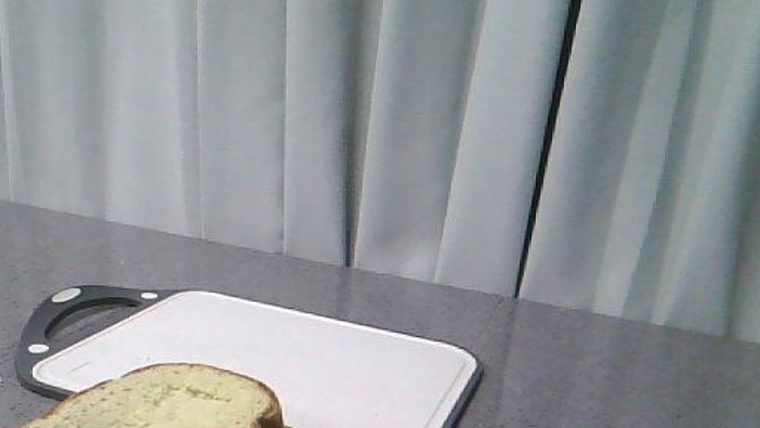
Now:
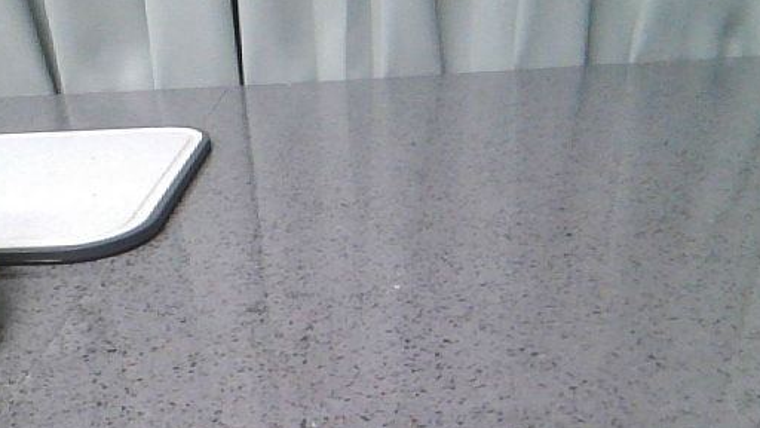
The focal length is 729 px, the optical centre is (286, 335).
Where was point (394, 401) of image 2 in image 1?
out of view
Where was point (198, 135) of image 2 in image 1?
[472, 362]
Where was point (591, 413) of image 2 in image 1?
out of view
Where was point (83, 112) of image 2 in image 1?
[370, 296]
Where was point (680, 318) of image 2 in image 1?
out of view
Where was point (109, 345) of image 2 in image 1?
out of view
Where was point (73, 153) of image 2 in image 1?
[360, 353]
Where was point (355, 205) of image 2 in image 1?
out of view
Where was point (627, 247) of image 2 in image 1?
out of view
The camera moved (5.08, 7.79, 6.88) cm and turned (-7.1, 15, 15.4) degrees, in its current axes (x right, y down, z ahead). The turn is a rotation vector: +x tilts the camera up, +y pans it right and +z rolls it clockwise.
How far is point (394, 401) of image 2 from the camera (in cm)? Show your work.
In image 1: out of view, so can't triangulate
Estimated depth ~ 25.8 cm
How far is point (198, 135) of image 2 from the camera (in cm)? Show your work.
In image 1: (472, 362)
Lens distortion: small
Corrected for the turn = (472, 362) rotated by (7.1, -15, -15.4) degrees = (268, 249)
Shift in y = 249 - 135 = 114 px
Pixels from centre = 249 - 335 = -86 px
Depth = (focal length * move down - pixels from centre * move ahead) / shift = (729 * 7.79 - (-86) * 6.88) / 114 = (5678.91 - (-591.68)) / 114 = 6270.59 / 114 = 55.0 cm
